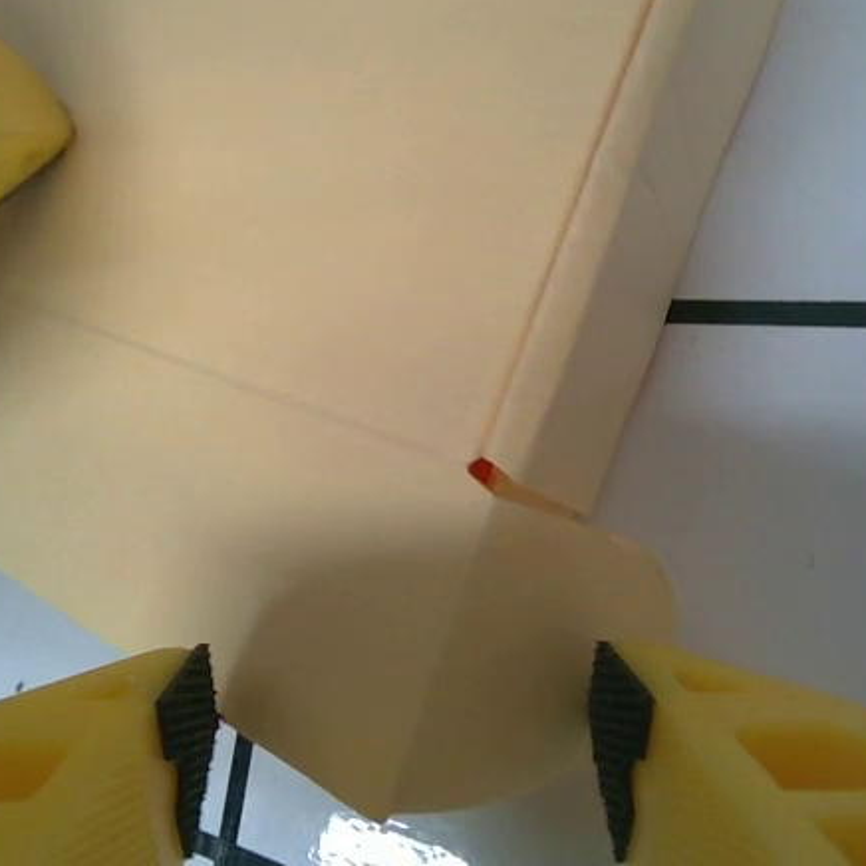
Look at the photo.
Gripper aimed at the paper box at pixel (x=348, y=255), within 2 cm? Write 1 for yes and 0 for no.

0

